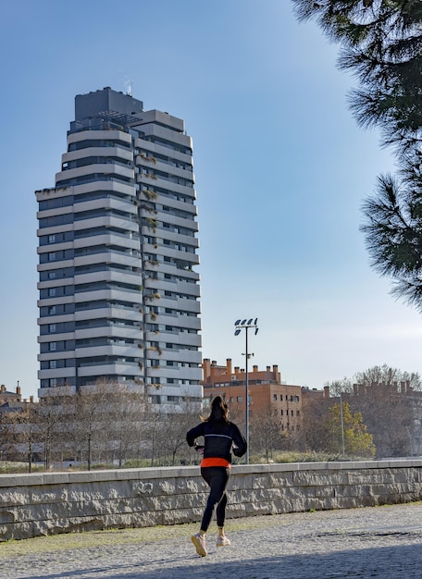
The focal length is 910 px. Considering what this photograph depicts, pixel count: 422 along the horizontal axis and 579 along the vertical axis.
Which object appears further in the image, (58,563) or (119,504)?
(119,504)

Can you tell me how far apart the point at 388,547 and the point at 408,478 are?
8.10 meters

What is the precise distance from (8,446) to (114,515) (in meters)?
60.9

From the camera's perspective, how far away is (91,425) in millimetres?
78875

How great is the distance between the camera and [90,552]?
32.5 feet

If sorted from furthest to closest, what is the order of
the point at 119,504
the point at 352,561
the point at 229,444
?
the point at 119,504, the point at 229,444, the point at 352,561

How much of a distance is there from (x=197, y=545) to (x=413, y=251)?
4.12 meters

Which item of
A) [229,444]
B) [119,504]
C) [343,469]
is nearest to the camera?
[229,444]

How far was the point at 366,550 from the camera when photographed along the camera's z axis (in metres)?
9.29

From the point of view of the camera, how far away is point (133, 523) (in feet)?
41.2

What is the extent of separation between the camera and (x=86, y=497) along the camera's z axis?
12016mm

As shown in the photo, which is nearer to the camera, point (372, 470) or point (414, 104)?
point (414, 104)

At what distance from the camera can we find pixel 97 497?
478 inches

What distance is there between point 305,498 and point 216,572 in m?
7.58

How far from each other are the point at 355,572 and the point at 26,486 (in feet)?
16.7

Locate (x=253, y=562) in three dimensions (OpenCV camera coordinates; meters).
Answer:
(0.40, 2.58, 8.61)

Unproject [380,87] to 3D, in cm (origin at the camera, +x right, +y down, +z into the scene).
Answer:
(215, -256, 1152)

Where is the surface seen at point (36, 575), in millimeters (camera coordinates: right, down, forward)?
(-1584, 2600, 8273)

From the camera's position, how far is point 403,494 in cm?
1719

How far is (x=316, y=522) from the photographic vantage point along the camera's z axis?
13188mm

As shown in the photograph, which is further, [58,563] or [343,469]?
[343,469]

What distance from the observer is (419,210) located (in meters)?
10.6

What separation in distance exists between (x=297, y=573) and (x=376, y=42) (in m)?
7.04
